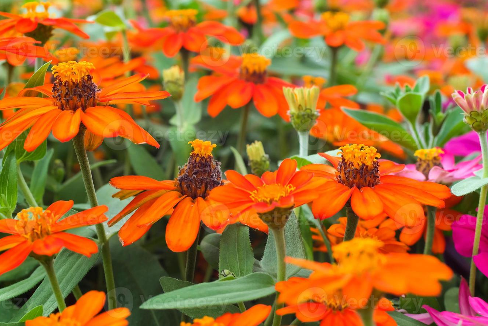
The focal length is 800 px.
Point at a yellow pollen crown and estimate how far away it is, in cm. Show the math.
Position in the image: (359, 255)
Edge pixels: (334, 256), (383, 254)
Apparent size = √((383 − 334)² + (256 − 254)²) = 49 px
True size ≈ 1.2 cm
Distance from the camera = focal length × true size ÷ apparent size = 800 × 1.2 ÷ 49 = 19.6 cm
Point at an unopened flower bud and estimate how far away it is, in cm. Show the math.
Position in the image: (477, 106)
Edge pixels: (476, 131), (478, 89)
Apparent size = √((478 − 476)² + (131 − 89)²) = 42 px
True size ≈ 1.3 cm
Distance from the camera = focal length × true size ÷ apparent size = 800 × 1.3 ÷ 42 = 24.8 cm
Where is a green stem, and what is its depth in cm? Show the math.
Position in the image: (98, 226)
Edge pixels: (79, 131), (114, 307)
Apparent size = √((114 − 79)² + (307 − 131)²) = 179 px
True size ≈ 5.7 cm
Distance from the camera = focal length × true size ÷ apparent size = 800 × 5.7 ÷ 179 = 25.5 cm
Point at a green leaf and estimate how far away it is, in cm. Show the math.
Position in the image: (215, 293)
Edge pixels: (142, 305), (273, 283)
Apparent size = √((273 − 142)² + (305 − 283)²) = 133 px
True size ≈ 3.7 cm
Distance from the camera = focal length × true size ÷ apparent size = 800 × 3.7 ÷ 133 = 22.3 cm
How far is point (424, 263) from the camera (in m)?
0.195
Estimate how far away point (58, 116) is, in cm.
24.3
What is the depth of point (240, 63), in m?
0.346
